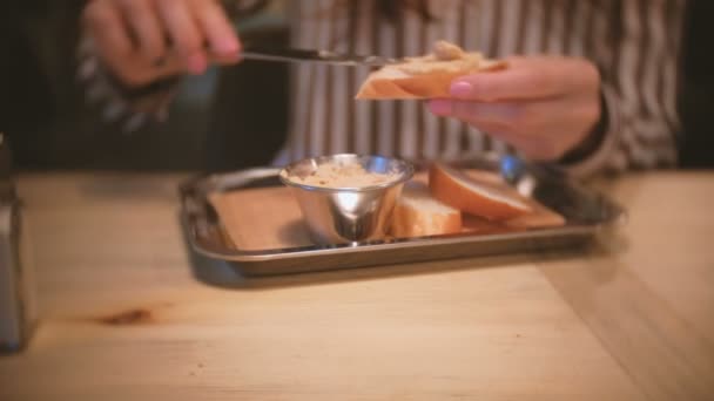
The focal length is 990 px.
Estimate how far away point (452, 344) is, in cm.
56.8
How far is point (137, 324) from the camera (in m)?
0.58
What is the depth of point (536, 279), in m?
0.64
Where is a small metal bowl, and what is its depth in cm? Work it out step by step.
Position in the image: (348, 201)
Edge pixels: (297, 202), (398, 195)
Apparent span = √((398 - 297)² + (202 - 195)²) = 101 px
Physical span ≈ 6.4 cm
Distance = focal length · physical span / apparent span = 990 · 6.4 / 101 = 62.7 cm
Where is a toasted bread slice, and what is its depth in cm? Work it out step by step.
Position in the image: (425, 74)
Edge pixels: (357, 93), (504, 62)
Apparent span = √((504 - 357)² + (93 - 62)²) = 150 px
Physical span ≈ 10.0 cm
Distance = focal length · physical span / apparent span = 990 · 10.0 / 150 = 66.0 cm
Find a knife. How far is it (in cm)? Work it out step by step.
Position in the image: (315, 56)
Edge pixels: (241, 52), (402, 61)
Apparent span = √((402 - 241)² + (61 - 52)²) = 161 px
Physical span ≈ 11.1 cm
Distance = focal length · physical span / apparent span = 990 · 11.1 / 161 = 68.3 cm
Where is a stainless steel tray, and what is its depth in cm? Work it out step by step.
Position in the image: (336, 257)
Edge pixels: (188, 236), (625, 215)
Apparent span = √((625 - 188)² + (236 - 215)²) = 438 px
Physical span ≈ 29.2 cm
Distance = focal length · physical span / apparent span = 990 · 29.2 / 438 = 66.0 cm
